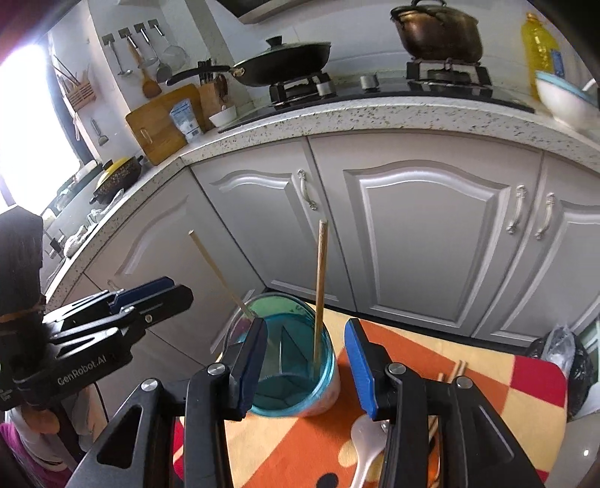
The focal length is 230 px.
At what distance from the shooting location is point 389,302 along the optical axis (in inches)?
27.76

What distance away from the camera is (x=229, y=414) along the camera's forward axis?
0.210 feet

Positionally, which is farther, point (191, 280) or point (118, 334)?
point (191, 280)

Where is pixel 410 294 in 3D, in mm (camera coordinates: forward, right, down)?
(618, 315, 81)

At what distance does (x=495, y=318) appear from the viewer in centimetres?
49.2

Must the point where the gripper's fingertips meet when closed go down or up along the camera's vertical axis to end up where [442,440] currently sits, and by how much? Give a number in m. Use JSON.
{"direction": "down", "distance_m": 0.022}

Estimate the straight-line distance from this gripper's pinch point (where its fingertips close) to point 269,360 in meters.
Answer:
0.151

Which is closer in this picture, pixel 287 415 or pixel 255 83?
pixel 287 415

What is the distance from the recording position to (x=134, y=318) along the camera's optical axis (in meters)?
0.108

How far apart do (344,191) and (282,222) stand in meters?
0.231

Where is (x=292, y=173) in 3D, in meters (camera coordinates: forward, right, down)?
(0.487, -0.021, -0.206)

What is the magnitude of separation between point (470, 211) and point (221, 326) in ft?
3.036

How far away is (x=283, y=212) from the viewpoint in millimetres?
611

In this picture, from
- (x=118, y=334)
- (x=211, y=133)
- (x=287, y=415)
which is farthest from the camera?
(x=211, y=133)

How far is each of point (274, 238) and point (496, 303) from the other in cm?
69.6

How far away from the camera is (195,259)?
73.9 cm

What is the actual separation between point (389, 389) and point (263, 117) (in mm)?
582

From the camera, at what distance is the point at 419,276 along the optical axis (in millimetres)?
545

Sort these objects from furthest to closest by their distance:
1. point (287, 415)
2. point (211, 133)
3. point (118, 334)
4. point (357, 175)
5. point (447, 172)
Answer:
point (211, 133), point (357, 175), point (447, 172), point (287, 415), point (118, 334)

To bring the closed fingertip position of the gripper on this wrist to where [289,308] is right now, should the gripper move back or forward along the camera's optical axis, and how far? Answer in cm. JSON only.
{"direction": "forward", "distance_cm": 11.6}

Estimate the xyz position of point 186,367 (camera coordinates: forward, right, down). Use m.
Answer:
(0.756, -0.451, 0.394)

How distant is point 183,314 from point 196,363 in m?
0.231

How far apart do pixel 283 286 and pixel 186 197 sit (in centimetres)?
53.4

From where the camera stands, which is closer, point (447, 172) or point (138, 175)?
point (447, 172)

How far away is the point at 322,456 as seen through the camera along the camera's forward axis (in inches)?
8.74

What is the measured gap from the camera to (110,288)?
0.487m

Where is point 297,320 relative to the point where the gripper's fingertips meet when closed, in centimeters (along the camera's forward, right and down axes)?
(12.0, -0.7, 2.2)
